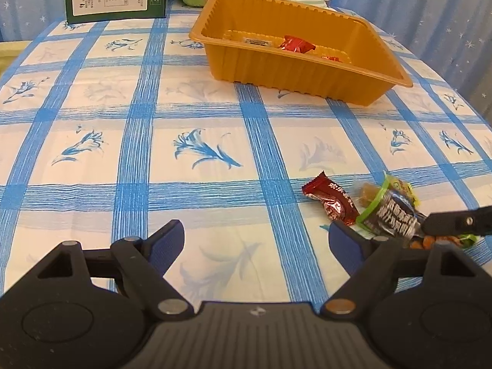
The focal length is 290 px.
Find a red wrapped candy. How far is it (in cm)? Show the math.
Pixel: (329, 198)
Opposite edges: (324, 209), (343, 189)
Span in the image = √((343 - 324)² + (209 - 189)²) = 28 px
Real span ≈ 2.3 cm
Depth = focal length · real span / span in the image = 290 · 2.3 / 28 = 23.8 cm
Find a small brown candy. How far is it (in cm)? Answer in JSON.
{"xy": [365, 191], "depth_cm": 24.1}
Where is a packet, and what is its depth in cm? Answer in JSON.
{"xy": [390, 216], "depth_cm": 20.3}
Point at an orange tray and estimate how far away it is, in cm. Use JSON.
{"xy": [371, 61], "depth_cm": 39.6}
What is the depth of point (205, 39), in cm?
27.8
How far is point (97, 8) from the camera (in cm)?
42.2
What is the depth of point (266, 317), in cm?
5.7
